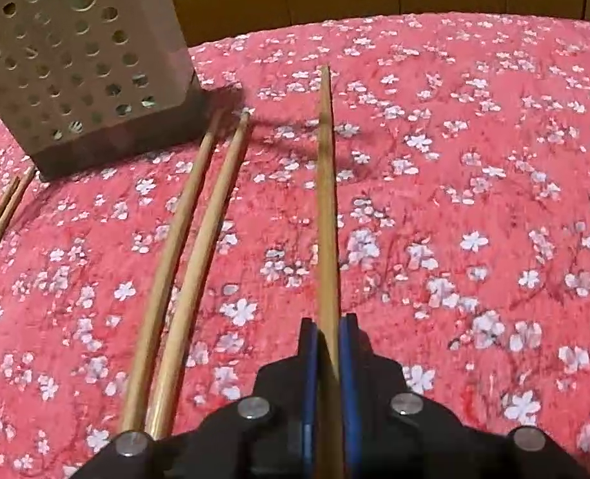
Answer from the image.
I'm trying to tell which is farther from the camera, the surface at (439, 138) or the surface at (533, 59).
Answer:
The surface at (533, 59), I'd say.
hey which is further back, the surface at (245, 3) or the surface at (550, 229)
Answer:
Farther: the surface at (245, 3)
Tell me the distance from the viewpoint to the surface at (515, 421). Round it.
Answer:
4 inches or so.
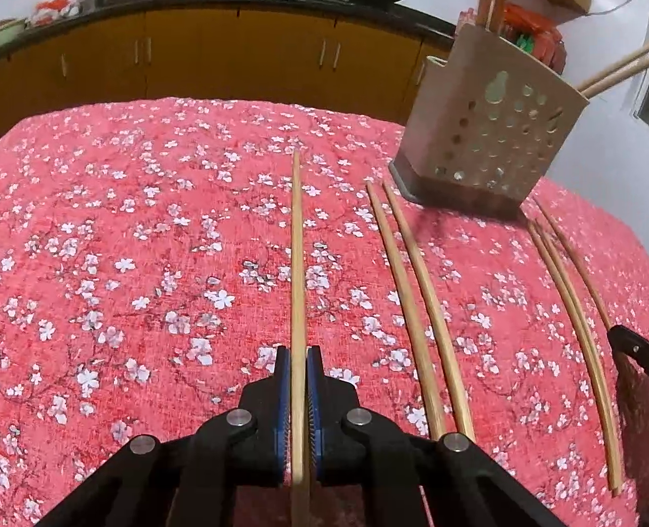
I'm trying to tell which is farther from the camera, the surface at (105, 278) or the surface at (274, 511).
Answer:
The surface at (105, 278), I'd say.
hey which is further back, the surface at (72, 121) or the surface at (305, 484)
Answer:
Farther: the surface at (72, 121)
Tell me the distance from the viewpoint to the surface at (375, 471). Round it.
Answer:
2 inches or so.
